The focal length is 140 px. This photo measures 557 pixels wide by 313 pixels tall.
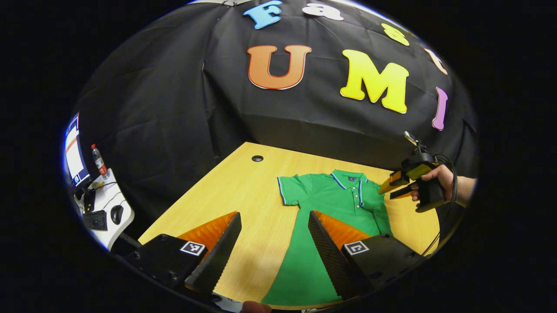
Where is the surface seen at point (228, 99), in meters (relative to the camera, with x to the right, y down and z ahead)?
(-0.242, -0.336, 0.611)

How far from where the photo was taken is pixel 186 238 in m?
0.075

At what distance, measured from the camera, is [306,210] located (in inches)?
14.10

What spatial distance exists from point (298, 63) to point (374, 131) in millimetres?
478

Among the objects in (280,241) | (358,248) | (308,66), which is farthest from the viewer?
(308,66)

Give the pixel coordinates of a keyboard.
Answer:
(95, 219)

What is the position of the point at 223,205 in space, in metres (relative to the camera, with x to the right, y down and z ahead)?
(-0.148, 0.149, 0.349)

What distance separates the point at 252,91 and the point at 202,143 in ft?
1.384

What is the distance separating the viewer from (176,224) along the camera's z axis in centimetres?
25.2

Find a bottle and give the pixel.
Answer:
[100,161]

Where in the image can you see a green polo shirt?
[335, 204]

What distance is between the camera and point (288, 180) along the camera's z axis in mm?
482

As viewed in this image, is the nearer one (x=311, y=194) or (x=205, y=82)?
(x=311, y=194)

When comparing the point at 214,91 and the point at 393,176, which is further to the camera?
the point at 214,91

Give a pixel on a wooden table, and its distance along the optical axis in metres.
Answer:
(243, 191), 0.415 metres

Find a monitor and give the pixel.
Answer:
(75, 152)

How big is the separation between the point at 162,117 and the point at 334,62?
811mm

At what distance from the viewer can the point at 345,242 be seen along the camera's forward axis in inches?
3.02

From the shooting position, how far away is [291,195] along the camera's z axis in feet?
1.340

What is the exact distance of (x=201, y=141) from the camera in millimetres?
691

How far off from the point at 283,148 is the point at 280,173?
227 mm

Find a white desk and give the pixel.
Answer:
(111, 208)

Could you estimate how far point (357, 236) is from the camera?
0.270 ft
